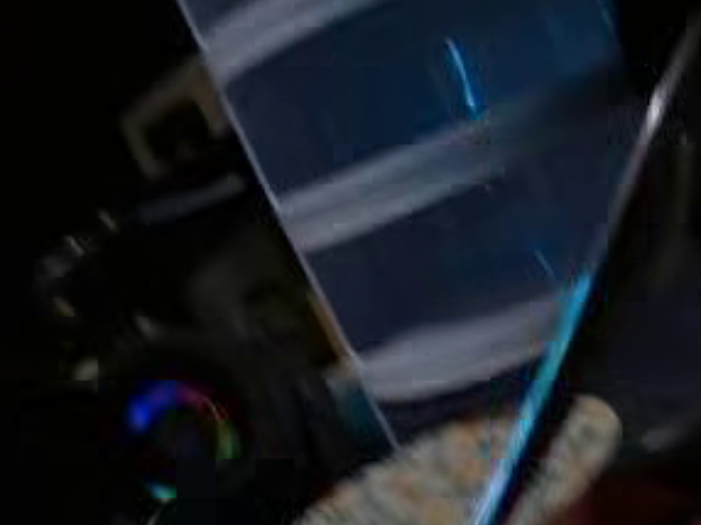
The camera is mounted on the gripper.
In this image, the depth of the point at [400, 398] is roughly fifty-four centimetres.
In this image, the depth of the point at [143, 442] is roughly twenty-three centimetres.
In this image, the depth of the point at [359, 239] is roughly fifty-two centimetres.
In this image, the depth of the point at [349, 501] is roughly fifty-three centimetres.
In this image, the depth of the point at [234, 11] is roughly fifty-three centimetres.
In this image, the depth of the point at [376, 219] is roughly fifty-two centimetres.
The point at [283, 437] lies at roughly sixty-seven centimetres from the camera.
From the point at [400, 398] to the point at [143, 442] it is thirty-two centimetres.
